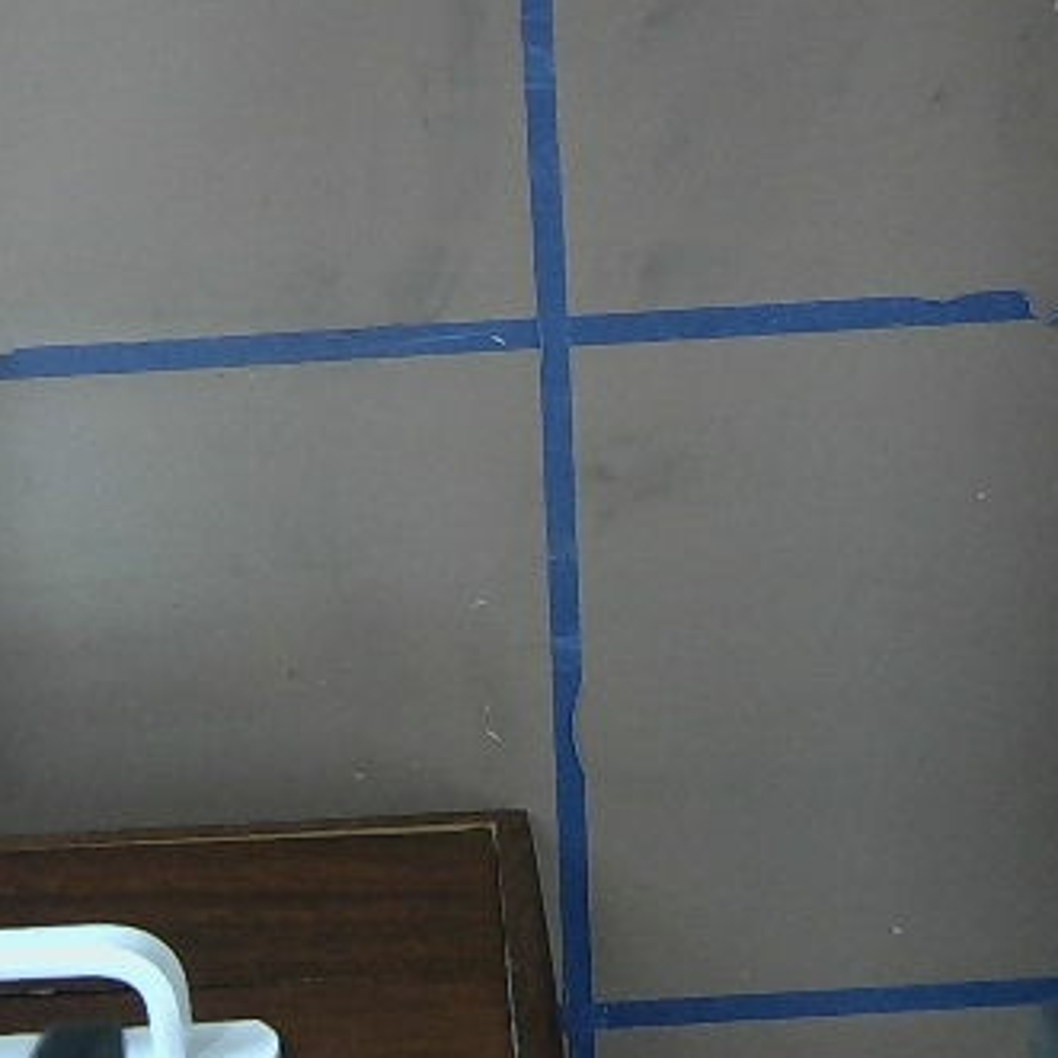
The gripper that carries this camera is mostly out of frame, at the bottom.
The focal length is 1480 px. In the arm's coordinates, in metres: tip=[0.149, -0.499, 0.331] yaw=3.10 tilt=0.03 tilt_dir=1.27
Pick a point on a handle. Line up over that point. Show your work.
Handle: pixel (81, 950)
Spot straight below the gripper: (506, 558)
Gap right in the picture: about -0.102 m
Gap up in the picture: about -0.065 m
Picture right, in the arm's axes = (cos(yaw), sin(yaw)) = (cos(3.10), sin(3.10)) = (-0.999, 0.042)
Picture up, in the arm's axes = (-sin(yaw), cos(yaw)) = (-0.042, -0.999)
Move = gap right * picture right + gap up * picture up = -0.102 * (-0.999, 0.042) + (-0.065) * (-0.042, -0.999) = (0.105, 0.061) m
New position = tip + move = (0.149, -0.499) + (0.105, 0.061) = (0.254, -0.438) m
Distance to move = sqrt(0.105^2 + 0.061^2) = 0.121 m
Lined up before moving (within 0.02 m)? 0.121 >= 0.02, so no
